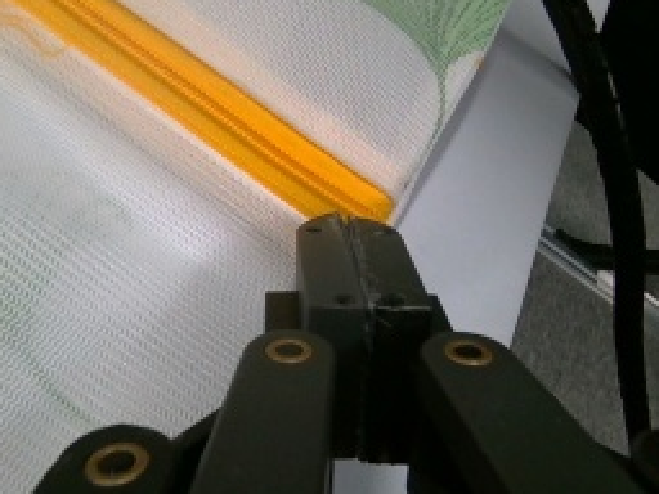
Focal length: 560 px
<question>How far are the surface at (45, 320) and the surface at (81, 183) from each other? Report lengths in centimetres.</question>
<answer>My estimate is 2.7 centimetres.</answer>
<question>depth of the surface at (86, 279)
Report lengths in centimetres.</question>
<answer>That's 9.2 centimetres.</answer>
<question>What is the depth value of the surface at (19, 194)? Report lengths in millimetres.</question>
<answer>The surface at (19, 194) sits about 93 millimetres away.</answer>
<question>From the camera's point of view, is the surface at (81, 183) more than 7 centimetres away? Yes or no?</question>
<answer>Yes.</answer>
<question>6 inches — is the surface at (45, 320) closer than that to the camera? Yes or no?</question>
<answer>Yes.</answer>
